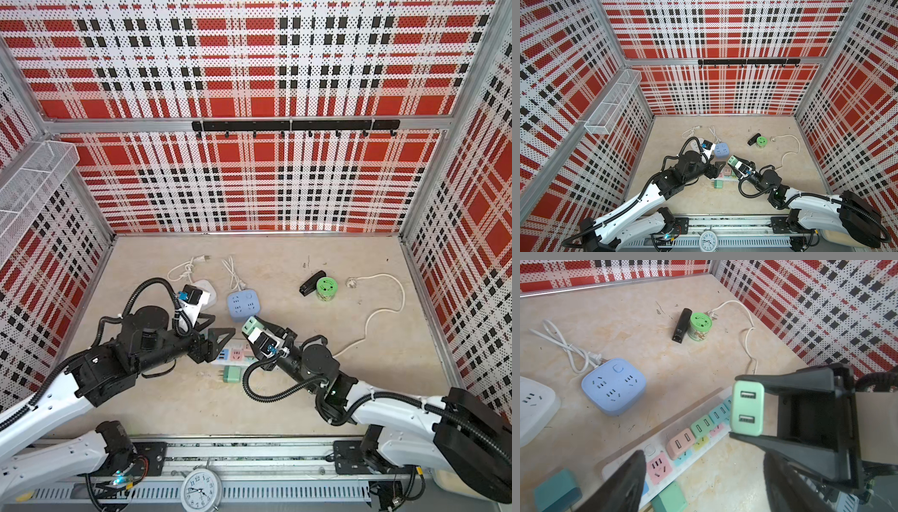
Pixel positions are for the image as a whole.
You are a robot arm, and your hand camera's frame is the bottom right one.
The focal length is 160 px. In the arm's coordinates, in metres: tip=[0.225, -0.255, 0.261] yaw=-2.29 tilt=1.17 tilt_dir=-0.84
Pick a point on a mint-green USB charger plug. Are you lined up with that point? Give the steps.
Mint-green USB charger plug: pixel (746, 409)
Going straight down, the gripper lands at: (664, 493)
Error right in the image ≈ 0.039 m
Error up in the image ≈ 0.038 m
Image right, in the arm's axes = (cos(yaw), sin(yaw)) = (cos(-2.29), sin(-2.29)) = (-0.659, -0.752)
Image up, in the arm's axes = (-sin(yaw), cos(yaw)) = (0.752, -0.659)
Move = error right × image right + error up × image up = 0.039 × (-0.659, -0.752) + 0.038 × (0.752, -0.659) = (0.003, -0.054) m
Goal = tip + move = (0.225, -0.255) + (0.003, -0.054) = (0.228, -0.309) m
Length of the move = √(0.003² + (-0.054)²) = 0.054 m
Lined up (within 0.02 m)? 0.054 ≥ 0.02, so no
